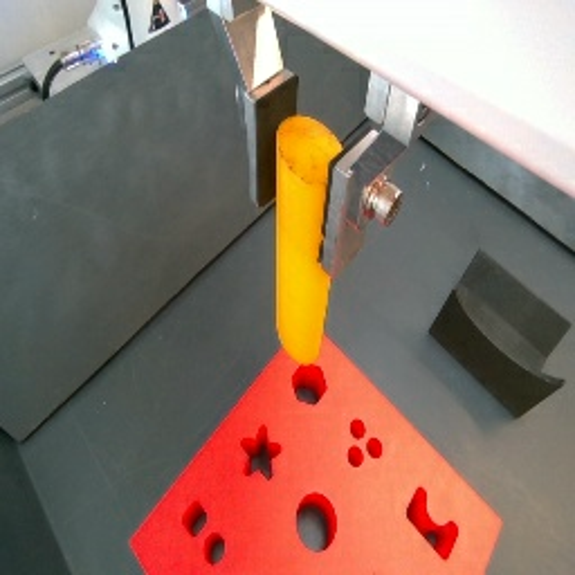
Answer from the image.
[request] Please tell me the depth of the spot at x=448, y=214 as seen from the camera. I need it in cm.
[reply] Close to 52.4 cm.
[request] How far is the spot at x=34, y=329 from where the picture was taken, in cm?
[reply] Approximately 36.5 cm.
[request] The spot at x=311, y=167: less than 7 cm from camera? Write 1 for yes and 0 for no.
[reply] 0
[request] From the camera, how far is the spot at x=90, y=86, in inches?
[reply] It's 14.2 in away.
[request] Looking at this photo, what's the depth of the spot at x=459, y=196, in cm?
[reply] I'd estimate 54.0 cm.
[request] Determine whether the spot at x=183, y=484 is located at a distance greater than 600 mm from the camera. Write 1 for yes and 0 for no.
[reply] 0
